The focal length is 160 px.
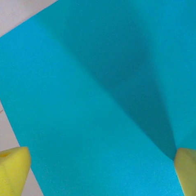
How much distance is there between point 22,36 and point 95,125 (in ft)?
0.25

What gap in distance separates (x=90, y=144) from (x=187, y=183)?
0.06 meters

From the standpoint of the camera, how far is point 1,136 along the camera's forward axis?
0.465 feet

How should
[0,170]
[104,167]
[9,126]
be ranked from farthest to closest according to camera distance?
1. [9,126]
2. [104,167]
3. [0,170]

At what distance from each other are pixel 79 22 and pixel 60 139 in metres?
0.08

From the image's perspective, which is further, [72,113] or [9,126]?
[9,126]

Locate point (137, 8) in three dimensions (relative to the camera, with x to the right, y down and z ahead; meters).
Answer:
(0.020, -0.046, 0.080)

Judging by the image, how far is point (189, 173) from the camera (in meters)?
0.08

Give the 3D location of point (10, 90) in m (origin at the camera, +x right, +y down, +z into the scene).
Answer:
(-0.067, -0.005, 0.124)

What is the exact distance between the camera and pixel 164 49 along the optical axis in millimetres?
81

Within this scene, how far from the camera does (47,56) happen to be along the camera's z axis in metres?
0.10

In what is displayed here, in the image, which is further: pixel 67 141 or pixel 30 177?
pixel 30 177

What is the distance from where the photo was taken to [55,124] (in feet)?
0.39

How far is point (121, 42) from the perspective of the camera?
0.286 feet

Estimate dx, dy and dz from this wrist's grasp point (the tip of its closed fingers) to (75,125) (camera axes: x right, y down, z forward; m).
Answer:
(-0.019, -0.014, 0.018)

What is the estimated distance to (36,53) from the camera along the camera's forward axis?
0.353ft

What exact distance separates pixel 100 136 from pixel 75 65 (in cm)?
4.9

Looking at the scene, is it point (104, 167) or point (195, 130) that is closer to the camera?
point (195, 130)

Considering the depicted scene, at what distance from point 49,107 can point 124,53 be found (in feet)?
0.21

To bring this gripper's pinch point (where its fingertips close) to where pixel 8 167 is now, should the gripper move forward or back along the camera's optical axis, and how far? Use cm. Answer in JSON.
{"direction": "back", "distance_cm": 1.9}

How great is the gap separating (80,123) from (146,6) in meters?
0.08

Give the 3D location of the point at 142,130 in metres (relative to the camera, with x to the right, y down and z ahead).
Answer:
(0.027, 0.020, 0.096)

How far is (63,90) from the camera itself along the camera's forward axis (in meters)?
0.11

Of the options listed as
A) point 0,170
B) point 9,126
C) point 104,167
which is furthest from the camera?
point 9,126

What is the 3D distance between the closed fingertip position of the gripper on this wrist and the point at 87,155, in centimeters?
2.5

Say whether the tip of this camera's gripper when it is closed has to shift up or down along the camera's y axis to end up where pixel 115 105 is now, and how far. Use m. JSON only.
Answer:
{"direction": "up", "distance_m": 0.029}

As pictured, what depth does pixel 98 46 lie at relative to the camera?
0.09 metres
